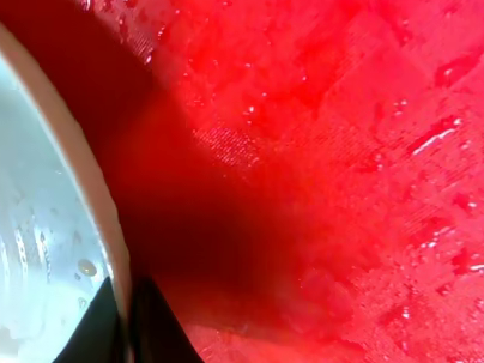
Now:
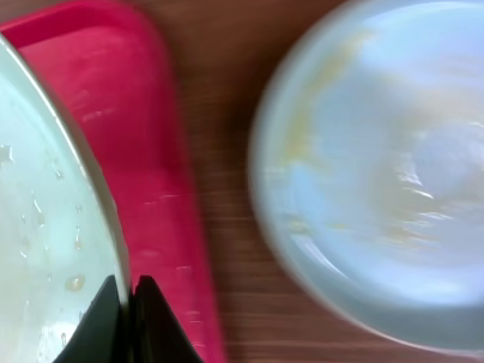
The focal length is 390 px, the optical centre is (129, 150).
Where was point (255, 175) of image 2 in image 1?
out of view
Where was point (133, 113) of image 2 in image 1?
out of view
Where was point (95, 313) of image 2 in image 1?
on the gripper
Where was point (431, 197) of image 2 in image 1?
out of view
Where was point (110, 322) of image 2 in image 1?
on the gripper
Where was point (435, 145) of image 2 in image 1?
out of view
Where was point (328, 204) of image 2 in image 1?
out of view
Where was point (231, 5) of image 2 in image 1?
out of view
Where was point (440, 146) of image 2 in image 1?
out of view
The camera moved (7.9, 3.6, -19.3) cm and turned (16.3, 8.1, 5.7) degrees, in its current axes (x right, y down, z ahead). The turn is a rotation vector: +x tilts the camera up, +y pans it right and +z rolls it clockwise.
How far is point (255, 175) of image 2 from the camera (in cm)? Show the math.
In image 1: out of view, so can't triangulate
Estimated depth ~ 23.4 cm
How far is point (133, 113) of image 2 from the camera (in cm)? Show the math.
In image 1: out of view, so can't triangulate
Estimated depth ~ 25.1 cm
